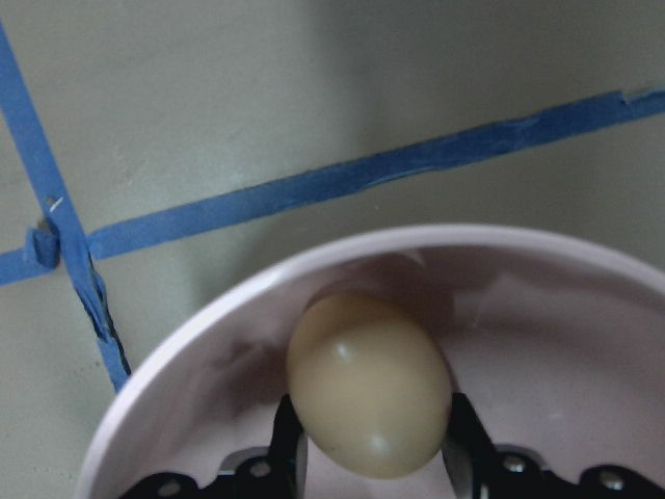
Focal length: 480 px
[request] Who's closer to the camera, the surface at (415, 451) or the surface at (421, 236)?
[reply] the surface at (415, 451)
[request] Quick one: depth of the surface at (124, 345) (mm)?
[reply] around 161 millimeters
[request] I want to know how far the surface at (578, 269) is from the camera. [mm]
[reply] around 148 millimeters
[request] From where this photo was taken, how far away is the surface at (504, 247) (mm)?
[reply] around 143 millimeters
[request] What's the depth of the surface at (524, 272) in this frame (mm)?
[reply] around 146 millimeters
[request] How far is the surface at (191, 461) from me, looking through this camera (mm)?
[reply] around 144 millimeters
